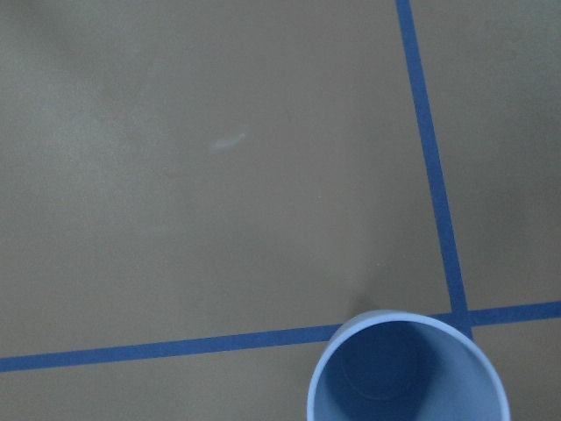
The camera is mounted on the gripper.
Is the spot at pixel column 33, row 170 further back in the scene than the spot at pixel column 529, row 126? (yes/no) yes
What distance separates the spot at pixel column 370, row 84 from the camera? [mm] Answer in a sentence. The spot at pixel column 370, row 84 sits 296 mm from the camera.
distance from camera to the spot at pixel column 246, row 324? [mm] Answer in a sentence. The distance from the camera to the spot at pixel column 246, row 324 comes out to 285 mm.
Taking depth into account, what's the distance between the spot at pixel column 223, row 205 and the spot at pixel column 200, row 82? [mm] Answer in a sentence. Taking depth into account, the spot at pixel column 223, row 205 and the spot at pixel column 200, row 82 are 99 mm apart.
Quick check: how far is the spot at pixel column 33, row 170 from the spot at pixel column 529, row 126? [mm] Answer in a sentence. The spot at pixel column 529, row 126 lies at a distance from the spot at pixel column 33, row 170 of about 370 mm.
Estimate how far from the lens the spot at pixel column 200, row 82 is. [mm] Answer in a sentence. The camera sees the spot at pixel column 200, row 82 at a depth of 315 mm.
